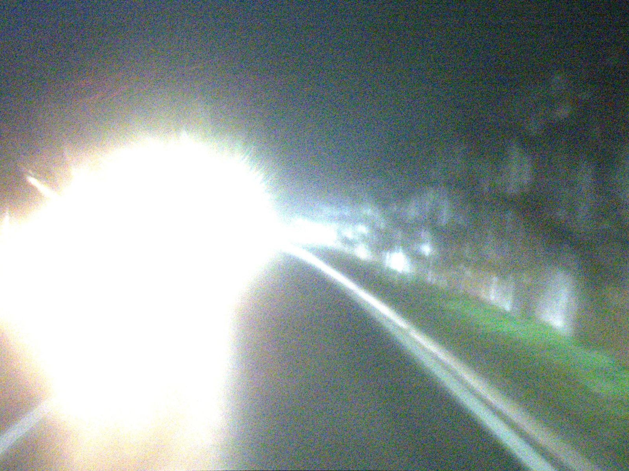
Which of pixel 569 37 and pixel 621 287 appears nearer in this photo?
pixel 621 287

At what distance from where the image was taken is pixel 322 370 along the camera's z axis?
13174 mm

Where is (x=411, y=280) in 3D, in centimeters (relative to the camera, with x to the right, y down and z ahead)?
(191, 89, 2646)

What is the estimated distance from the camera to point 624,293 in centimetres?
1203

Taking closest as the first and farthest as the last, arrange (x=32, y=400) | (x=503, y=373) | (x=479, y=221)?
(x=32, y=400)
(x=503, y=373)
(x=479, y=221)

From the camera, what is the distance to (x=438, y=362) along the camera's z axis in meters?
14.1

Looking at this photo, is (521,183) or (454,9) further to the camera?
(454,9)

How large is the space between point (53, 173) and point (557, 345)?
106ft

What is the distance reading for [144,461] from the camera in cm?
816

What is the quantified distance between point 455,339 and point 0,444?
7.50 m

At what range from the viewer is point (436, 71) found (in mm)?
50997

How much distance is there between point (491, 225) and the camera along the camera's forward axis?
20164 mm

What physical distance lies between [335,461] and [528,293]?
8.59 meters

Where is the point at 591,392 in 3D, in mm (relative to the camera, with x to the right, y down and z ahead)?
(2074, 1172, 10127)

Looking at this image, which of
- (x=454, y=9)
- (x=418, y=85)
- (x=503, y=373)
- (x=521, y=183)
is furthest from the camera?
(x=418, y=85)

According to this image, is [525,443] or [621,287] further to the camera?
[621,287]

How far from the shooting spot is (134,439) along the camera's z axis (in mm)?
8935

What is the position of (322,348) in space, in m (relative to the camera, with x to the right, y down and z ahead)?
(0.09, 1.29, 15.43)

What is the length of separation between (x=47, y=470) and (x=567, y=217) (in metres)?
9.05

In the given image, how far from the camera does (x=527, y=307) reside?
15936 millimetres

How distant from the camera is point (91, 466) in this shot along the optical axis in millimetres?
7914

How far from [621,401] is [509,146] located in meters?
11.0

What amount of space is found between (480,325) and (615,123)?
3617mm
